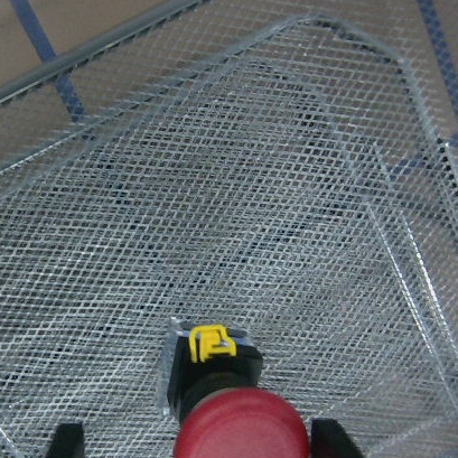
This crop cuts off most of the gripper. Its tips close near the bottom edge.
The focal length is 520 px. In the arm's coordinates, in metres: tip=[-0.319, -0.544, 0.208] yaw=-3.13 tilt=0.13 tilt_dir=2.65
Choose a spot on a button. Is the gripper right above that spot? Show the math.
Button: pixel (239, 441)
Going straight down, the gripper lands at: (196, 445)
Error right in the picture ≈ 0.013 m
Error up in the picture ≈ 0.002 m
Picture right, in the arm's axes = (cos(yaw), sin(yaw)) = (cos(-3.13), sin(-3.13)) = (-1.000, -0.012)
Picture up, in the arm's axes = (-sin(yaw), cos(yaw)) = (0.012, -1.000)
Move = error right × picture right + error up × picture up = 0.013 × (-1.000, -0.012) + 0.002 × (0.012, -1.000) = (-0.013, -0.002) m
New position = tip + move = (-0.319, -0.544) + (-0.013, -0.002) = (-0.332, -0.546) m
Distance to move = √((-0.013)² + (-0.002)²) = 0.013 m
Lined up (within 0.02 m)? 0.013 < 0.02, so yes
